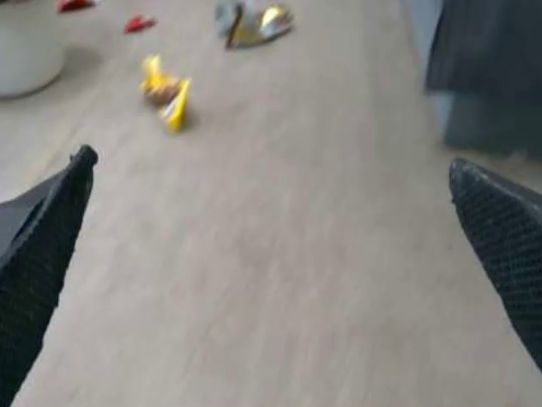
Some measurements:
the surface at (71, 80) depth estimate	88 cm
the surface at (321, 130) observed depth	76 cm
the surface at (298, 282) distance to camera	53 cm
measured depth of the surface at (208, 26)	109 cm
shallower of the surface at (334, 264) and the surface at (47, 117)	the surface at (334, 264)
